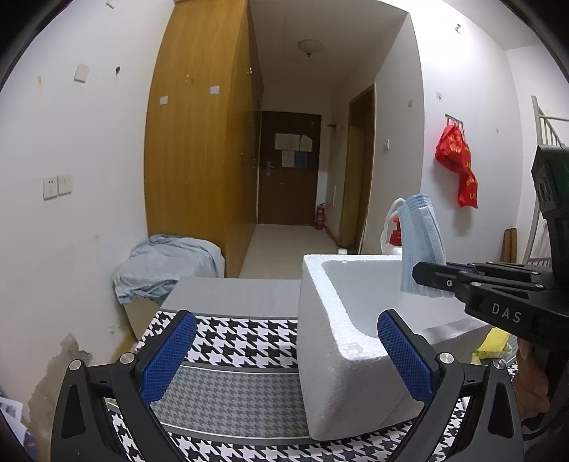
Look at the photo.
Can you see whether the surface at x=208, y=343 or the surface at x=430, y=220 is farther from the camera?
Answer: surface at x=208, y=343
Can you see whether the surface at x=340, y=122 or the surface at x=432, y=295 is farther from the camera?
Answer: surface at x=340, y=122
Can you see whether the surface at x=307, y=362 or the surface at x=329, y=216 is farther from the camera?
Answer: surface at x=329, y=216
Distance of the surface at x=289, y=87 from the lens? Give it in centimeters.
Answer: 310.5
How far from the surface at x=340, y=122 is the surface at x=208, y=343? Give it in centimeters.
Answer: 335.0
Could you tell me how far apart the surface at x=432, y=295 and the surface at x=289, y=87 really are? Give it in centimeters.
Answer: 410.5
